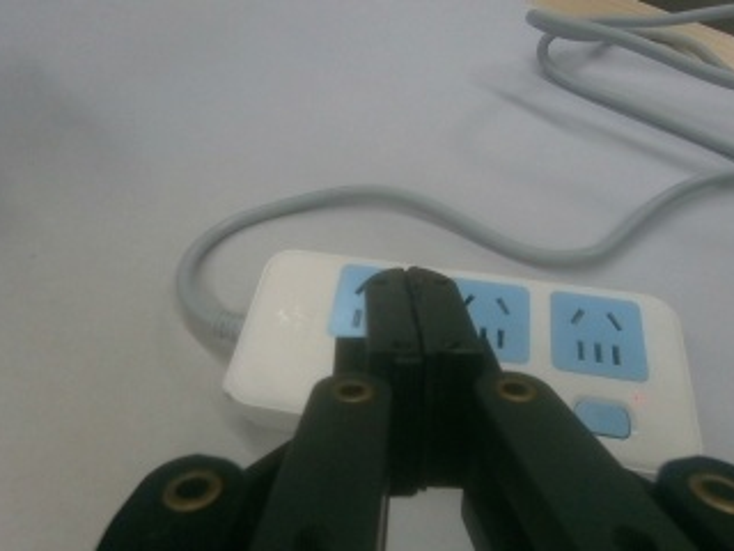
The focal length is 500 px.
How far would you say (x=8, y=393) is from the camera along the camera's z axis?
0.701 ft

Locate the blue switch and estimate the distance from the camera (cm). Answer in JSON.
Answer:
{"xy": [602, 418], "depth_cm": 17.1}

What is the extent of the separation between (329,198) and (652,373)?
16.9cm

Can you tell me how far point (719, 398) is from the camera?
20.5 centimetres

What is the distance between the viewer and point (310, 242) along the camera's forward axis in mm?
255

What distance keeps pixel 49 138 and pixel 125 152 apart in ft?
0.18

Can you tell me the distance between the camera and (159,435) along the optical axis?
0.661 feet

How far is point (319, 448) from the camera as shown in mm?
61

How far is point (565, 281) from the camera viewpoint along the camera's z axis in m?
0.24

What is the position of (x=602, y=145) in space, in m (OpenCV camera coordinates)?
(0.136, -0.075, 0.289)

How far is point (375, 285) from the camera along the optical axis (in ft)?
0.40

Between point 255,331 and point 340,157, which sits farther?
point 340,157

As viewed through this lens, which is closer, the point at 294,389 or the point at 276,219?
the point at 294,389

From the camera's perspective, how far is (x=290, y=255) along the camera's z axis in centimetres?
21.4

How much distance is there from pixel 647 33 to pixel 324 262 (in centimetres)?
30.3

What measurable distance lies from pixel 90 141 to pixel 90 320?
0.436ft

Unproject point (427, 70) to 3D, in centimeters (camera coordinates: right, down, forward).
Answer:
(4.1, -13.8, 33.3)

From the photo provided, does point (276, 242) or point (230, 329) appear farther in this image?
point (276, 242)
